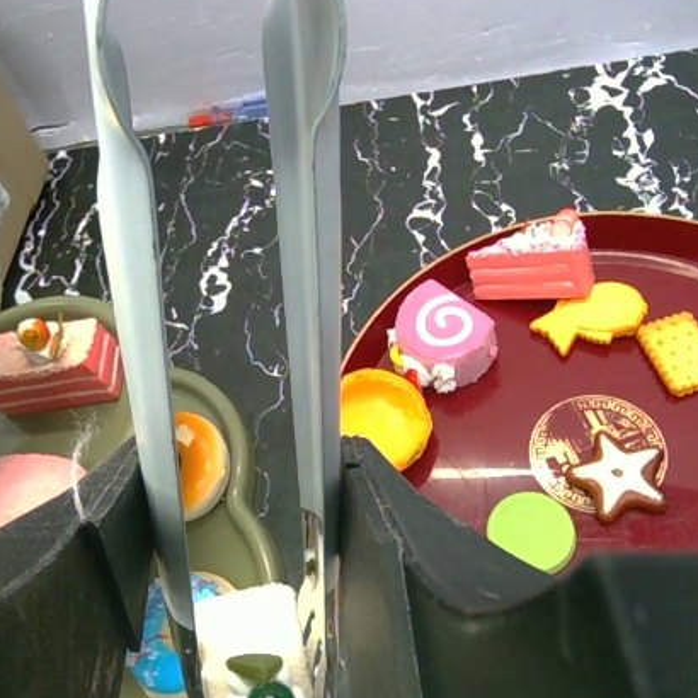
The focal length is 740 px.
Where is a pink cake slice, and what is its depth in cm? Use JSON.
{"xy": [441, 332], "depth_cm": 43.1}
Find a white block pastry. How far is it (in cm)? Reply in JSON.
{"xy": [246, 620], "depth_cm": 23.8}
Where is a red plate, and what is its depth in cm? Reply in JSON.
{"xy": [516, 421], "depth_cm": 42.5}
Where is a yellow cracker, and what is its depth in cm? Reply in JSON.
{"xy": [692, 370], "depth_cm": 40.1}
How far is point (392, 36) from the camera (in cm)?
57.2
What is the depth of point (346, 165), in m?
0.58
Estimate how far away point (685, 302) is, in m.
0.43
